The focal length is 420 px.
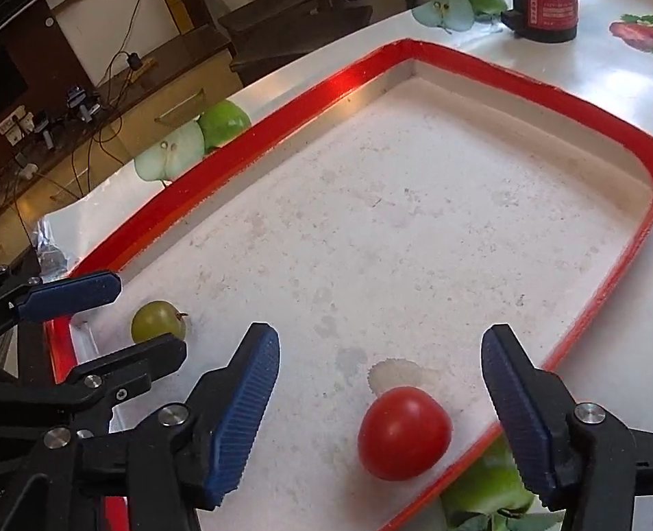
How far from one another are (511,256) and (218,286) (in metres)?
0.149

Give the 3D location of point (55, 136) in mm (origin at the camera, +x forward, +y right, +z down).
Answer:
(1516, -1211, -518)

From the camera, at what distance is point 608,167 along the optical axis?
0.188m

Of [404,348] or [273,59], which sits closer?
[404,348]

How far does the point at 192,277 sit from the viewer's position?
0.230 m

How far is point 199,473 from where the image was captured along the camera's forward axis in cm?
7.1

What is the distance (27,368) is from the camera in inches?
9.00

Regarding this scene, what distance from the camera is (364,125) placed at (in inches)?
10.36

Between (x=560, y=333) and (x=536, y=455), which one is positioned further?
(x=560, y=333)

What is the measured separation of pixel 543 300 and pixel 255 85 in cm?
25.0

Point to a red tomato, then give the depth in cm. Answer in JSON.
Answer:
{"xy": [403, 431], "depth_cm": 13.2}

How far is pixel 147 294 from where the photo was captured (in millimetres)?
233

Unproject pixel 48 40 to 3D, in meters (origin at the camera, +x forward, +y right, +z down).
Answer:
(1.411, -1.316, -0.960)

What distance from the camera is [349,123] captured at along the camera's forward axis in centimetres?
27.0

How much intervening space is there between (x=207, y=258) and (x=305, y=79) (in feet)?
0.514

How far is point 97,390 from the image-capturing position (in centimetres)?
13.0

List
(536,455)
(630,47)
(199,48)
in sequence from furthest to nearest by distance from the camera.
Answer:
1. (199,48)
2. (630,47)
3. (536,455)

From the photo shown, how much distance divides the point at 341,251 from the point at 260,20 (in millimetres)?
1348
